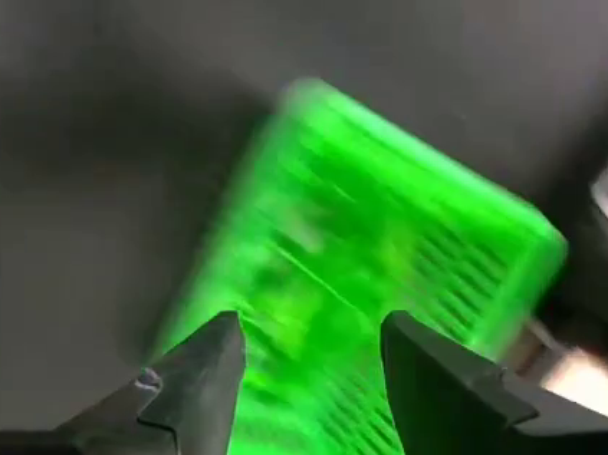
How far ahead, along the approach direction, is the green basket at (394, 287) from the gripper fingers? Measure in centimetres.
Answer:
7.9
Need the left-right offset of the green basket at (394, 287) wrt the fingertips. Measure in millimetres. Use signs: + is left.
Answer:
-38
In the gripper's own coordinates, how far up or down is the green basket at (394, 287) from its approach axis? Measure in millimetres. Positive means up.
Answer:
-24
